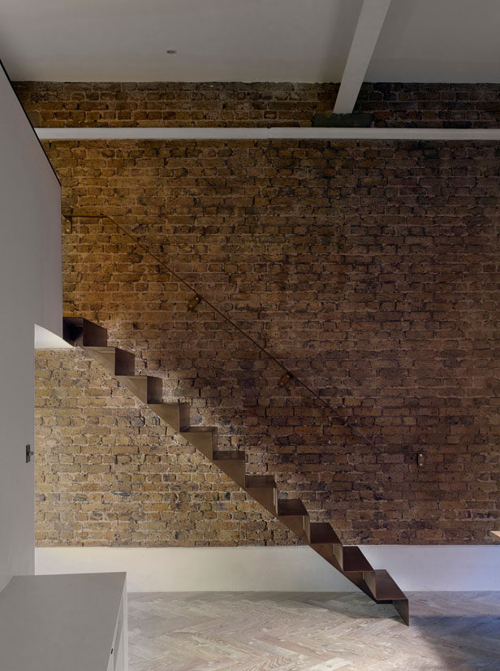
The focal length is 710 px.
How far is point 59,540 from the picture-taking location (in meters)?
6.34

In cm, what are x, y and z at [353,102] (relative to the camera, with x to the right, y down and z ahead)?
(90, -201, 619)

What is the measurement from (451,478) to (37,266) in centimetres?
411

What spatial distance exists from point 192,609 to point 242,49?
4.57 metres

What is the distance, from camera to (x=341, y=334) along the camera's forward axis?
643 cm

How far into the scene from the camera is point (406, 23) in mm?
5491

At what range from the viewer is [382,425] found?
6.41m

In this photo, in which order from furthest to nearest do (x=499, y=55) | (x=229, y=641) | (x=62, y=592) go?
(x=499, y=55)
(x=229, y=641)
(x=62, y=592)

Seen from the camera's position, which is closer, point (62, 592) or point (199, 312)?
point (62, 592)

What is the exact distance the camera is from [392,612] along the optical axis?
574cm

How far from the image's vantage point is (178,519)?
20.9 feet

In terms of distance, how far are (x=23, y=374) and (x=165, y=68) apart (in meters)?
3.53

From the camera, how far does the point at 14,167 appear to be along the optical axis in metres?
3.55

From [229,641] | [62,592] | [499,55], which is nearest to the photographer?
[62,592]

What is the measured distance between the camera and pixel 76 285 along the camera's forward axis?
6.41m

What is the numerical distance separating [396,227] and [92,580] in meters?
4.22

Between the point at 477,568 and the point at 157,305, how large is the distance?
368 centimetres

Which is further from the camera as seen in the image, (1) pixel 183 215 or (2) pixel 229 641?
(1) pixel 183 215

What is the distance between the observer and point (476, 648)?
16.3 feet

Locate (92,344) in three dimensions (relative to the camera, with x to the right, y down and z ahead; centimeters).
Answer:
(-131, 7, 592)

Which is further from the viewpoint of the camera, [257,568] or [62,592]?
[257,568]

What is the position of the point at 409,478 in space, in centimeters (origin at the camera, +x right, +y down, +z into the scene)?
(143, 128, 639)

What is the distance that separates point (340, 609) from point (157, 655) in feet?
5.51
